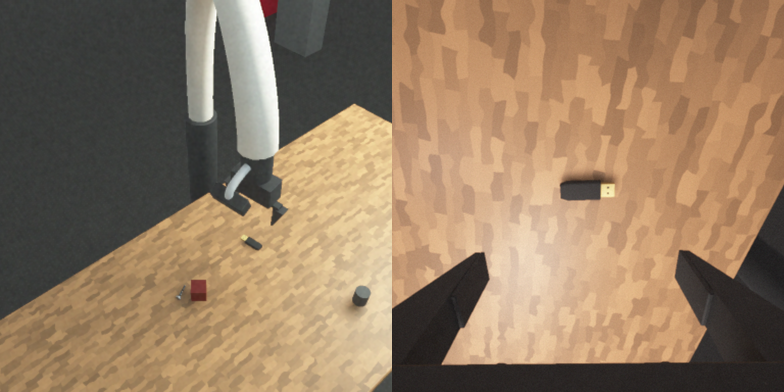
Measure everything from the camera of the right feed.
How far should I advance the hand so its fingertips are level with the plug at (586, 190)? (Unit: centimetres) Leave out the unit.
10.1

